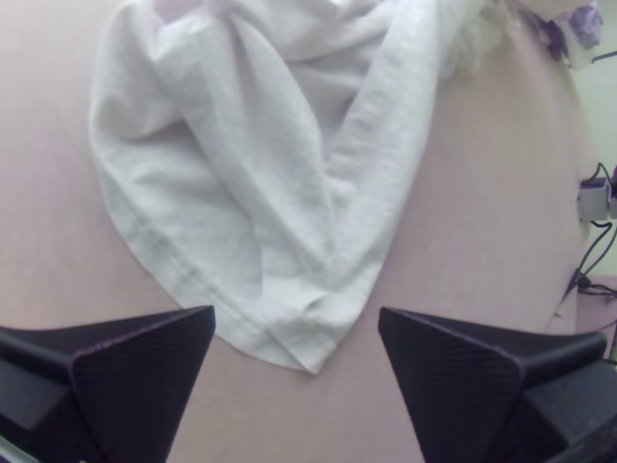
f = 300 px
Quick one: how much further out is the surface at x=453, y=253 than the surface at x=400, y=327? 0.116 m
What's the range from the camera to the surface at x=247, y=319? 0.150 m
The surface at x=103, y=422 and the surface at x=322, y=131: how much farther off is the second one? 0.122 m
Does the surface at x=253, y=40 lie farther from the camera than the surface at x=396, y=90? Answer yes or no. no
